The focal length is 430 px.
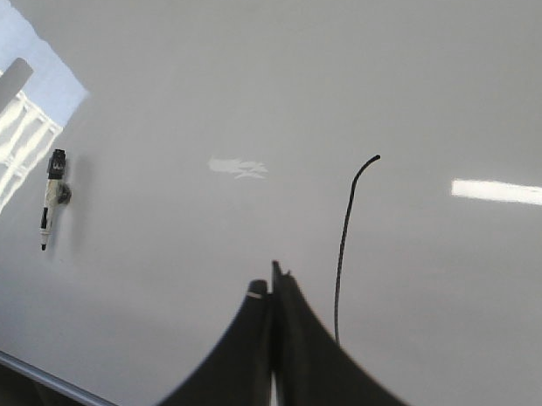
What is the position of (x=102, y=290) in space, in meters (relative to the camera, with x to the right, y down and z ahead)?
(-0.221, 0.115, 0.570)

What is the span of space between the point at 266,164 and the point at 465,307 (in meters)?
0.239

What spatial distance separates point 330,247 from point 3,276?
20.28 inches

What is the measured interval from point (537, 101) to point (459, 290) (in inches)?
6.83

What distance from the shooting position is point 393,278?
0.411m

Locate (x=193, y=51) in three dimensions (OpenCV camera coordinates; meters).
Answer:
(-0.095, -0.185, 0.525)

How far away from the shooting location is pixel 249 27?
0.493 m

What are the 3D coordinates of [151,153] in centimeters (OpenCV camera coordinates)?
(-15.2, -6.3, 54.6)

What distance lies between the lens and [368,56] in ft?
1.418

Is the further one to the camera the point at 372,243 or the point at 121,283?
the point at 121,283

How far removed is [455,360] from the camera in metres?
0.387

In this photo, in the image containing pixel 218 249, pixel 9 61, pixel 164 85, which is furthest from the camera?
pixel 9 61

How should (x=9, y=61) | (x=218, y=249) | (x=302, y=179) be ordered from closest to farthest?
(x=302, y=179) < (x=218, y=249) < (x=9, y=61)

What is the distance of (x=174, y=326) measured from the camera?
1.708 ft

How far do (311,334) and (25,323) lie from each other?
0.673 m

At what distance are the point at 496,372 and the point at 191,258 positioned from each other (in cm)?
32.8

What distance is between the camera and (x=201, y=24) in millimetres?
522

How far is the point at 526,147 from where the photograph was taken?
0.368 metres

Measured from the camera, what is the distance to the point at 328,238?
0.441 m

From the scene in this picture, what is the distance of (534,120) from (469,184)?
73 millimetres

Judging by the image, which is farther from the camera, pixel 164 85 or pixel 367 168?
pixel 164 85

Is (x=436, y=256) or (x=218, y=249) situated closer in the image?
(x=436, y=256)

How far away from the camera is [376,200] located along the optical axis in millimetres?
421
